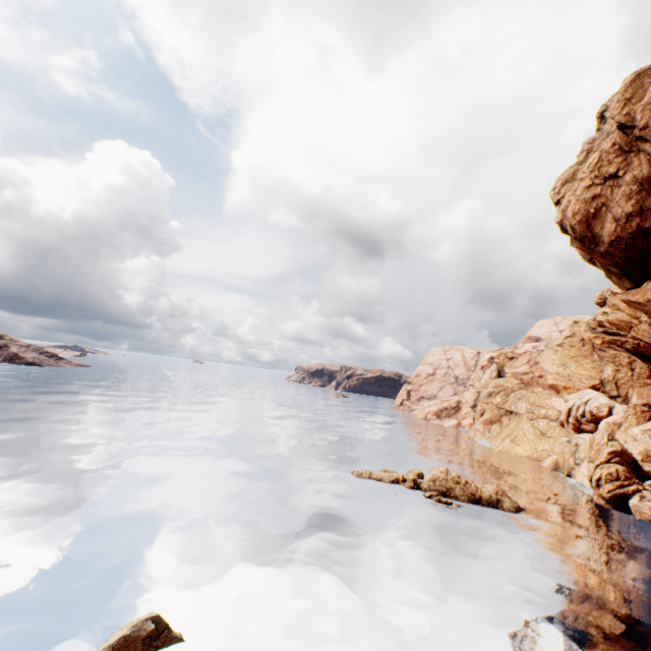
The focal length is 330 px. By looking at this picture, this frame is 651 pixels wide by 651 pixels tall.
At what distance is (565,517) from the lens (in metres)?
32.5

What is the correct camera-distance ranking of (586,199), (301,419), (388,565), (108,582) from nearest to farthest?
(108,582)
(388,565)
(586,199)
(301,419)

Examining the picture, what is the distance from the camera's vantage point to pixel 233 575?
17.4 metres

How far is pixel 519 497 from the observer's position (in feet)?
120

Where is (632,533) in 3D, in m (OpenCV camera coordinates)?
(28.84, 19.56, 30.61)

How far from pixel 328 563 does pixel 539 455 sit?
56.2m

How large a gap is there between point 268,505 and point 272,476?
6776 millimetres

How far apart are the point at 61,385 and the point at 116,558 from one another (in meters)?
76.0

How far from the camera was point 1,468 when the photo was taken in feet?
87.8

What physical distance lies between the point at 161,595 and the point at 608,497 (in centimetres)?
4583

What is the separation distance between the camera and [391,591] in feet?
58.3

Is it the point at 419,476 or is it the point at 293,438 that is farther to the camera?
the point at 293,438

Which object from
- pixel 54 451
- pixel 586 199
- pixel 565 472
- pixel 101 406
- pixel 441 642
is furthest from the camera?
pixel 101 406

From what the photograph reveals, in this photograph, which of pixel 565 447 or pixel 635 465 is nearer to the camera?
pixel 635 465

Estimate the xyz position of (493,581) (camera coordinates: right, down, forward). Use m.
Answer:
(10.33, 15.69, 19.97)

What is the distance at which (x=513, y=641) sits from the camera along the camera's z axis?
1531 centimetres

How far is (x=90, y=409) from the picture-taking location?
175ft

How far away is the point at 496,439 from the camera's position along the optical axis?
6856 centimetres

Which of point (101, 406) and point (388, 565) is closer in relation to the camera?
point (388, 565)

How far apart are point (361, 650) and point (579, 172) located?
33379 mm

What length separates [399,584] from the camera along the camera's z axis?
18.5m

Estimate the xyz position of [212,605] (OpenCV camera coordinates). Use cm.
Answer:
(-527, 1303, 1513)

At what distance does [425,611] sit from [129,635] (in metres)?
13.5
